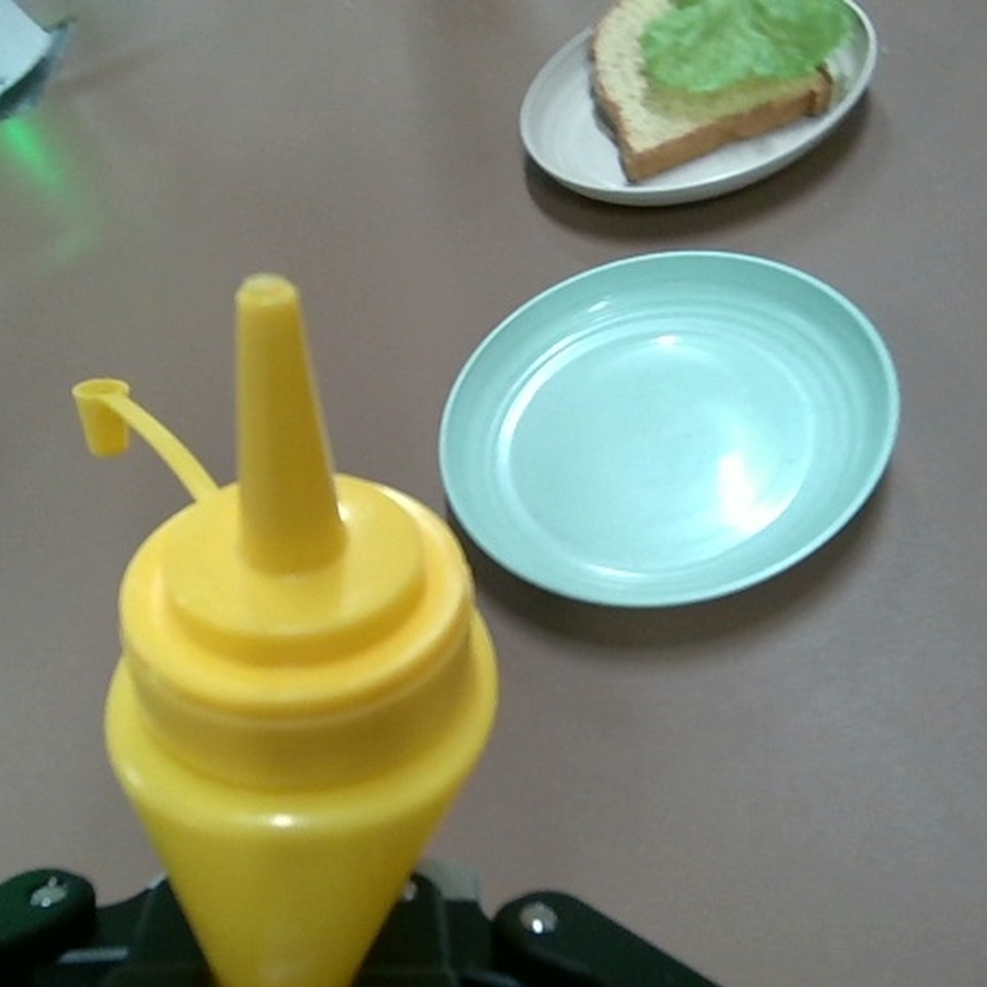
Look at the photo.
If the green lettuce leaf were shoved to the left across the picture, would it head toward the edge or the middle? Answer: the middle
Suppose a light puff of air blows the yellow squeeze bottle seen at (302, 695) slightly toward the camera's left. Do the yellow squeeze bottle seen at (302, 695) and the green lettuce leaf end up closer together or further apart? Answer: further apart
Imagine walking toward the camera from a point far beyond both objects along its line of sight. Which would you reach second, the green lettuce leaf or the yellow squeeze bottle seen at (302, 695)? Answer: the yellow squeeze bottle
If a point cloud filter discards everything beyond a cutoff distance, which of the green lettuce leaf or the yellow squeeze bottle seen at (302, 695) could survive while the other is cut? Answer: the yellow squeeze bottle
